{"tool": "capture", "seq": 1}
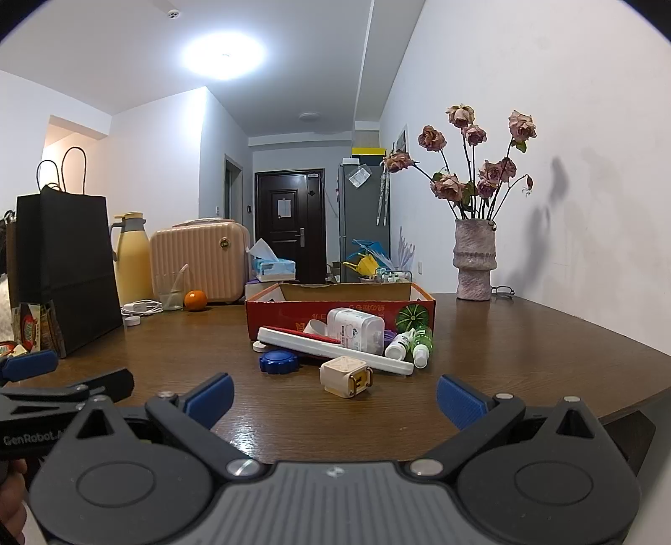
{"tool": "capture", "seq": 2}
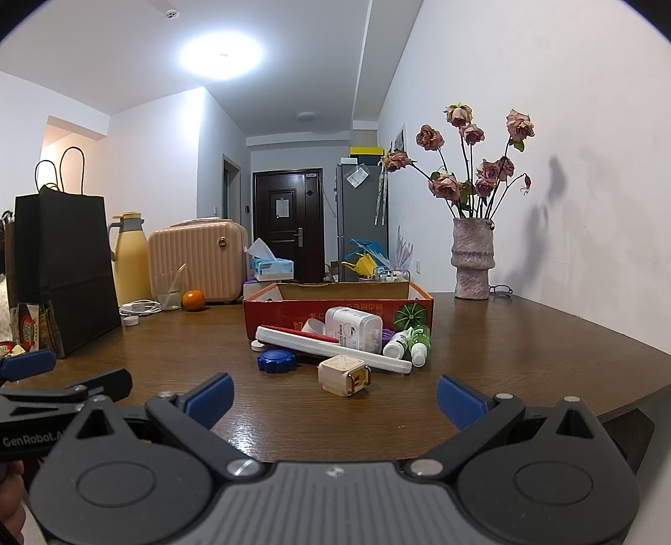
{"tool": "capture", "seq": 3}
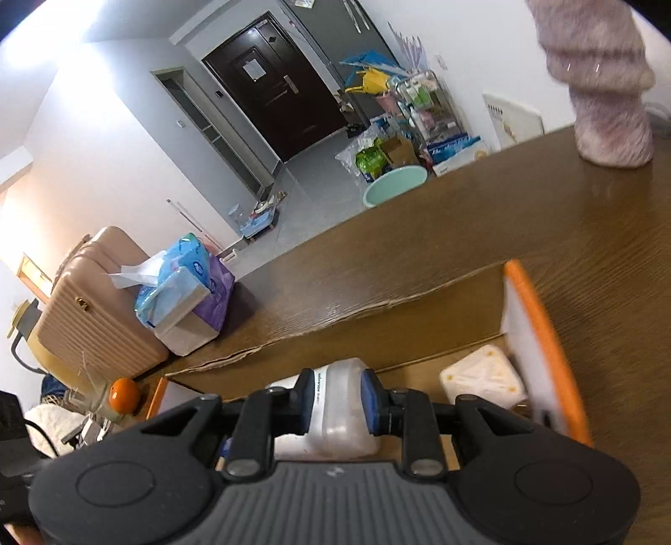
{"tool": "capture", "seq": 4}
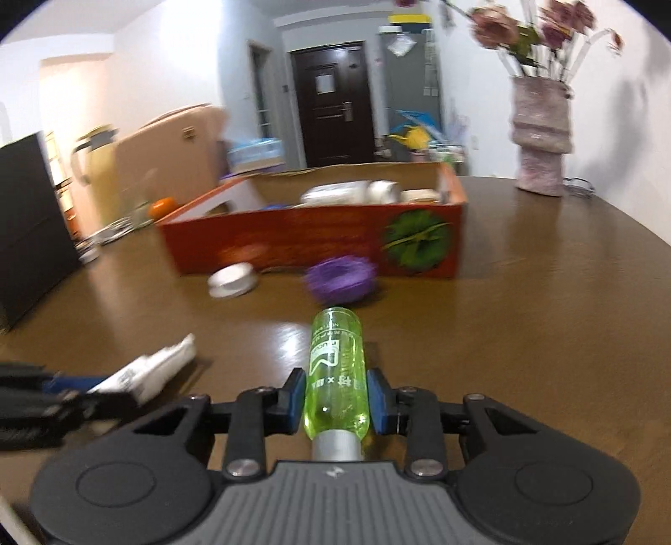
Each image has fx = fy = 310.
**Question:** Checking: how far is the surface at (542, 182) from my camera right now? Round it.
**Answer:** 19 inches

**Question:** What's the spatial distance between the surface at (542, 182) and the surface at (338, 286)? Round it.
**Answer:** 20 inches

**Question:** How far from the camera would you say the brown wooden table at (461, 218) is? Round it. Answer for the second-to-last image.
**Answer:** 12 inches

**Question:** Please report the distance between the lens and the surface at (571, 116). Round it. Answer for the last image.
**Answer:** 21 inches

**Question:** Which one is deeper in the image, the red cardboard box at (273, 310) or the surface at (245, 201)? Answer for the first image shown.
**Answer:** the surface at (245, 201)

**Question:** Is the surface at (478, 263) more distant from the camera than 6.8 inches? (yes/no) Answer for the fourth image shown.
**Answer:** yes

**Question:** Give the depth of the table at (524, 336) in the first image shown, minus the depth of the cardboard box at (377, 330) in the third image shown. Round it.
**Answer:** 12 inches

